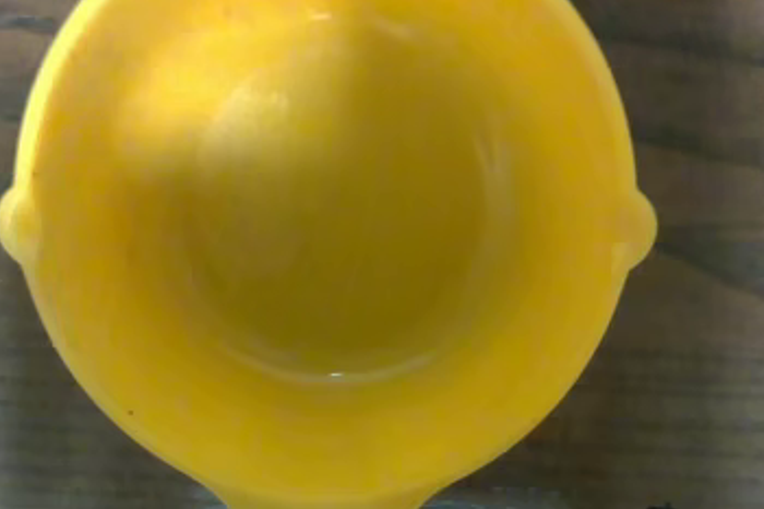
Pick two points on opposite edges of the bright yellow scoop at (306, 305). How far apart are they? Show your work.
Physical size ≈ 6.1 cm
Edges: (105, 414), (628, 131)
Size in the image = √((628 - 105)² + (414 - 131)²) = 595 px
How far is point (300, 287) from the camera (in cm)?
10.3
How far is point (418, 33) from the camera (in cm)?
8.8
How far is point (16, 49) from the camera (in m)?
0.105
